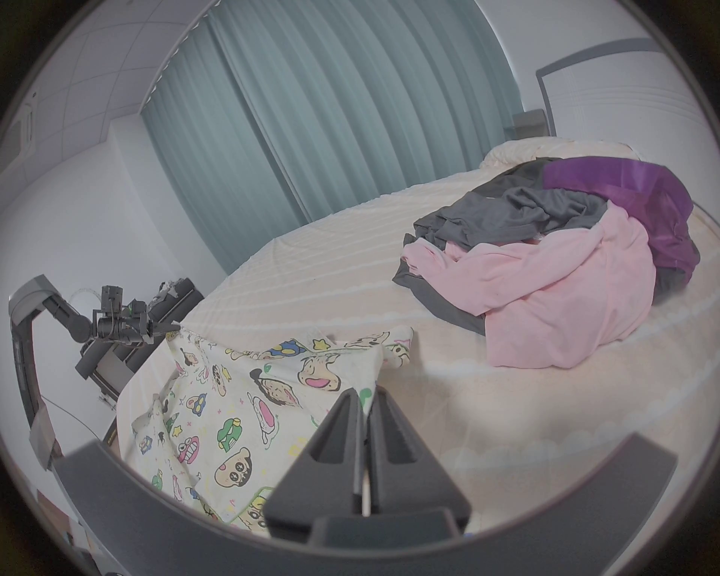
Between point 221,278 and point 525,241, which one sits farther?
point 221,278

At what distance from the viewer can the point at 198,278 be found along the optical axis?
1.973 meters

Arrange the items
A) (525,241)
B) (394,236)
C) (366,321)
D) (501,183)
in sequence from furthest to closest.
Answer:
1. (394,236)
2. (501,183)
3. (366,321)
4. (525,241)

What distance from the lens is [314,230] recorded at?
972 millimetres

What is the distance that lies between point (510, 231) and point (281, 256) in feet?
2.659

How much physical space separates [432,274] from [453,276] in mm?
32

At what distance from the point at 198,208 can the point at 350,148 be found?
181.1 centimetres

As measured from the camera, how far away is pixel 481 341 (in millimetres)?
167

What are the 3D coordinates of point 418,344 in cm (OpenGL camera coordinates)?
(6.3, -6.0, -19.7)

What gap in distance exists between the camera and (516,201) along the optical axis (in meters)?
0.189

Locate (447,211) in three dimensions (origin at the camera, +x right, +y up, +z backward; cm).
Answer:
(14.8, 12.7, -29.3)

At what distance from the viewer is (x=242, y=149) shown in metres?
1.236

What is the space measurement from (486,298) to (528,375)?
7.8 cm

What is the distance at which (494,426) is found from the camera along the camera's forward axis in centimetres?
10.5

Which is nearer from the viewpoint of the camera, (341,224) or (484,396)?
(484,396)

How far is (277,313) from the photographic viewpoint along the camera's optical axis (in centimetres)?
38.7

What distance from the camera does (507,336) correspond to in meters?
0.136

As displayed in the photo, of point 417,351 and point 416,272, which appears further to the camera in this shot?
point 416,272

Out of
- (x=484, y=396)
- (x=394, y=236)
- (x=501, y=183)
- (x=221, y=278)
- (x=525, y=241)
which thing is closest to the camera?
(x=484, y=396)

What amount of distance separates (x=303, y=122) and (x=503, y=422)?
166.0cm

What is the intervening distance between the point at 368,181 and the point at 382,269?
3.729 ft

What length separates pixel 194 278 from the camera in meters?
1.933

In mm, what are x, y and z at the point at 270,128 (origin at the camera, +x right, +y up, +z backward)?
(-660, 1194, -1123)
